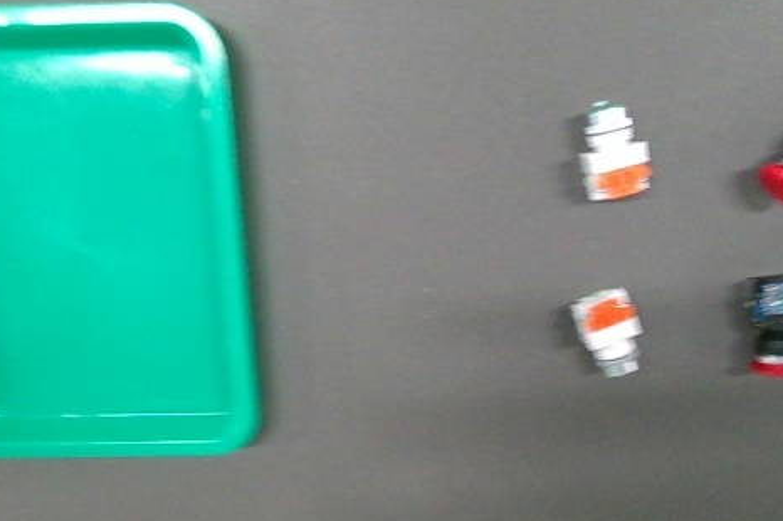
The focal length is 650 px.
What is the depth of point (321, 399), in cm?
54.2
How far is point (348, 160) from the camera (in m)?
0.482
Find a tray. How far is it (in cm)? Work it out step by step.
Location: (49, 155)
Edges: (31, 6), (72, 456)
Span in the image = sqrt((72 - 31)**2 + (456 - 6)**2) = 452 px
Physical span ~ 33.4 cm
Distance = focal length * physical span / span in the image = 650 * 33.4 / 452 = 48.0 cm
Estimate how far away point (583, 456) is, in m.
0.556
